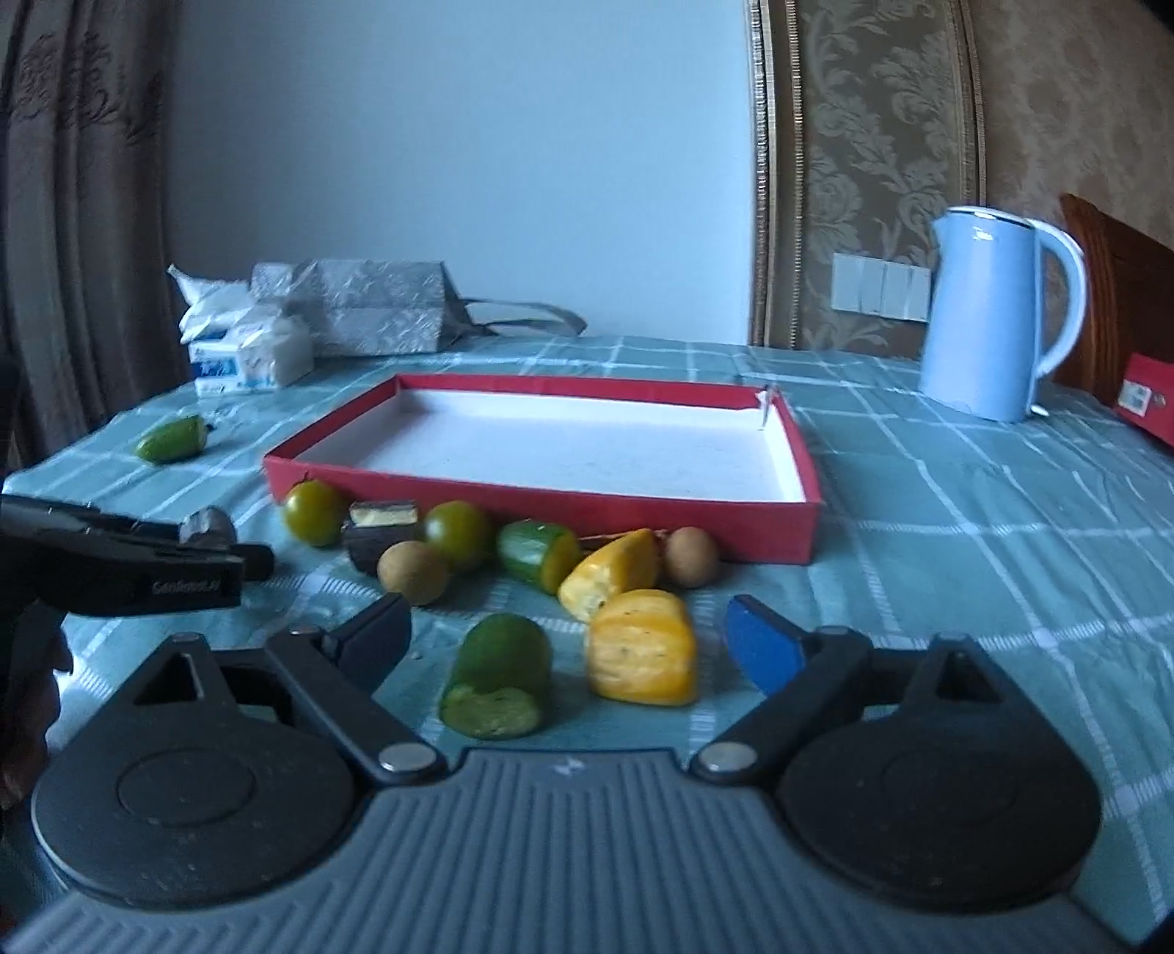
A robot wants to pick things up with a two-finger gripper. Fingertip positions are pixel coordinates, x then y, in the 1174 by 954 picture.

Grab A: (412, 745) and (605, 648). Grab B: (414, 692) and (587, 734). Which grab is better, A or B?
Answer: B

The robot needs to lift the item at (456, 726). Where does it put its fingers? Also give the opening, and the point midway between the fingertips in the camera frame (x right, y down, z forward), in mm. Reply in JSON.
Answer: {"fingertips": [[437, 678], [580, 711]], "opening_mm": 53, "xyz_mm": [-21, 79, 176]}

